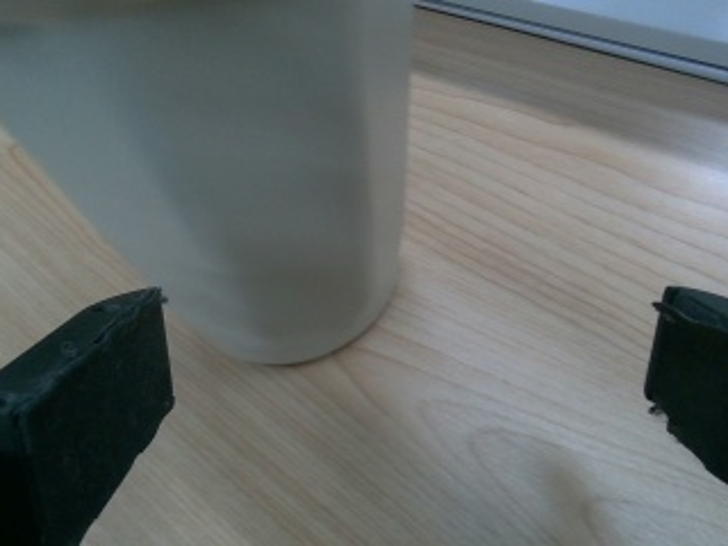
Query: How far away from the viewer does the cup at (228, 171) sit?
Result: ~83 millimeters
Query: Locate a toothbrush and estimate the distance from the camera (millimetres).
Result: I'd need a view that shows the toothbrush, and this one doesn't.
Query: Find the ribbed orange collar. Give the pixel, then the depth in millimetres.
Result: I can't answer that: there isn't a ribbed orange collar in the photo.
